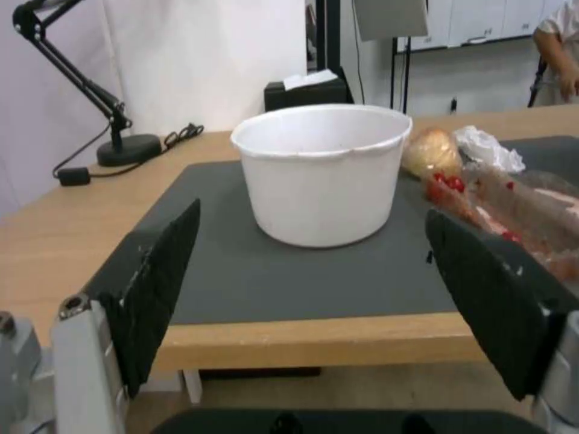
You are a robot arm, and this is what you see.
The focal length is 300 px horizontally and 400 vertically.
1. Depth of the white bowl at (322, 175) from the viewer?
31.5 cm
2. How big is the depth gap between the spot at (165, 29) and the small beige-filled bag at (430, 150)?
35.2 cm
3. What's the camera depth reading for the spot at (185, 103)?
87.7 cm
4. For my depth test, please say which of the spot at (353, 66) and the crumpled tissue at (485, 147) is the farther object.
the spot at (353, 66)
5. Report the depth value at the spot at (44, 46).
64.0 cm
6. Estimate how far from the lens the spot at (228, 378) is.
121.6 cm
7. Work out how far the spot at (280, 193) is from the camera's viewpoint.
33.5 cm
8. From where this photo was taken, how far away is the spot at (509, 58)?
287.1 cm
